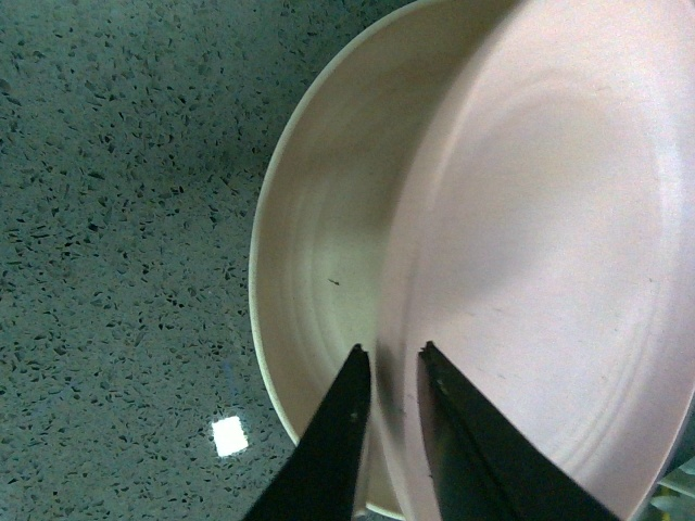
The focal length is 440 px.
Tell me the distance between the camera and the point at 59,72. It's about 13.1cm away.
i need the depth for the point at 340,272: It's 17.0cm away.
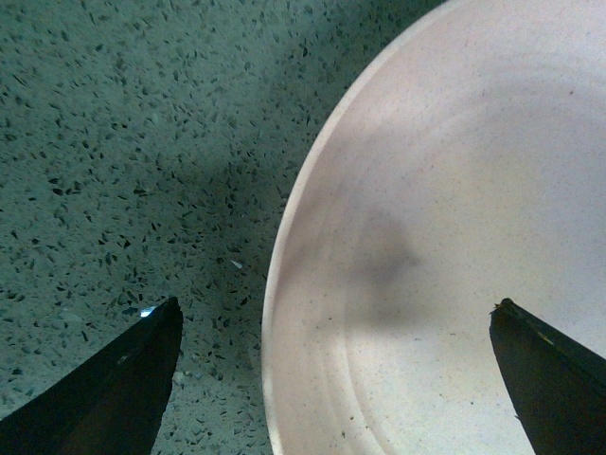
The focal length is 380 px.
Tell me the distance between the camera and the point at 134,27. It's about 11.5cm away.
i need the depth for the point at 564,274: It's 14.0cm away.
